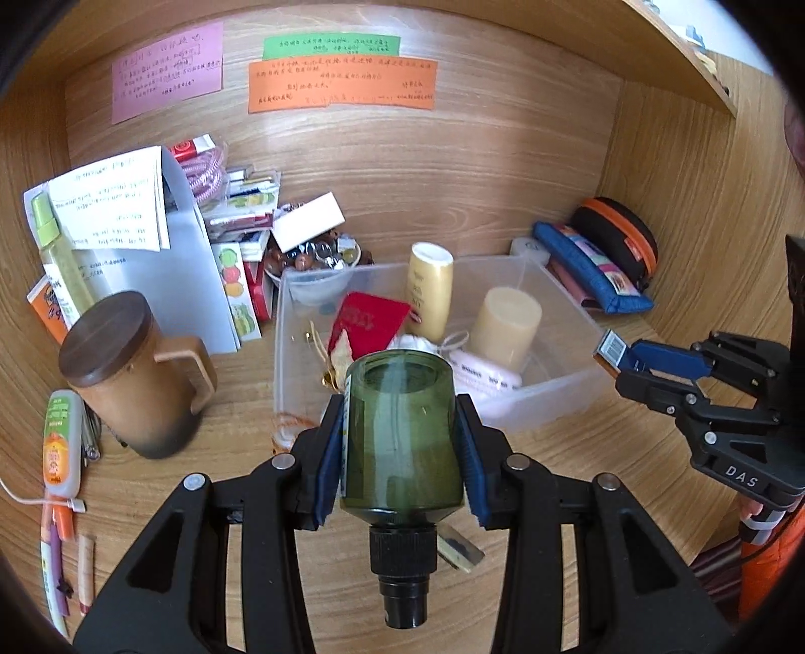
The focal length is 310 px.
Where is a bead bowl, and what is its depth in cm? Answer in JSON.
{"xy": [317, 262], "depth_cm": 30.4}
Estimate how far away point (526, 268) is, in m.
0.32
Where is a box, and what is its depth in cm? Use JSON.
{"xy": [611, 347], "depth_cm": 15.6}
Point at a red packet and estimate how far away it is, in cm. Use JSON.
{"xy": [369, 318], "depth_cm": 24.1}
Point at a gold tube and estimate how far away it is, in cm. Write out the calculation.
Pixel: (430, 289)
Edge pixels: (406, 290), (451, 294)
Apparent size = √((451 − 406)² + (294 − 290)²) = 45 px
True size ≈ 3.8 cm
Depth = focal length × true size ÷ apparent size = 310 × 3.8 ÷ 45 = 26.2 cm
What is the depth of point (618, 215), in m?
0.34
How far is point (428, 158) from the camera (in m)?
0.34
